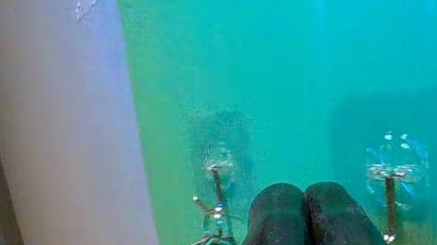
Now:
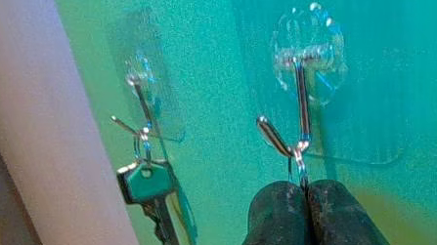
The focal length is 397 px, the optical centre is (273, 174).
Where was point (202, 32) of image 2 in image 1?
[295, 139]
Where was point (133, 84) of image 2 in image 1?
[210, 169]
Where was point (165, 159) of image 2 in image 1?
[231, 236]
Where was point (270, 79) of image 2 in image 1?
[359, 184]
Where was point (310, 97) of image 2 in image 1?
[396, 202]
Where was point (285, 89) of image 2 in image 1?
[372, 193]
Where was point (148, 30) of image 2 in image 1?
[236, 129]
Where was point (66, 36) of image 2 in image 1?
[138, 119]
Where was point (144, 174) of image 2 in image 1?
out of view
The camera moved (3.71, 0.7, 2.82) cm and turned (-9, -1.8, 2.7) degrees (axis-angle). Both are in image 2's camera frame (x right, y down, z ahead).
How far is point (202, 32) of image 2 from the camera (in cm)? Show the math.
Same point in image 1: (295, 139)
Lens distortion: small
Without the rotation = (295, 139) rotated by (9, 1.8, -2.7) degrees = (305, 73)
Parallax in x = 305 - 202 = 103 px
Pixels from centre = 305 - 273 = 32 px
Depth = (focal length · move right - pixels from centre · move ahead) / parallax = (397 · 3.71 - 32 · 2.82) / 103 = (1472.87 - 90.24) / 103 = 1382.63 / 103 = 13.4 cm
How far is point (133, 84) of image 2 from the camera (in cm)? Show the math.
Same point in image 1: (210, 169)
Lens distortion: small
Without the rotation = (210, 169) rotated by (9, 1.8, -2.7) degrees = (220, 109)
Parallax in x = 220 - 133 = 87 px
Pixels from centre = 220 - 273 = -53 px
Depth = (focal length · move right - pixels from centre · move ahead) / parallax = (397 · 3.71 - (-53) · 2.82) / 87 = (1472.87 - (-149.46)) / 87 = 1622.33 / 87 = 18.6 cm
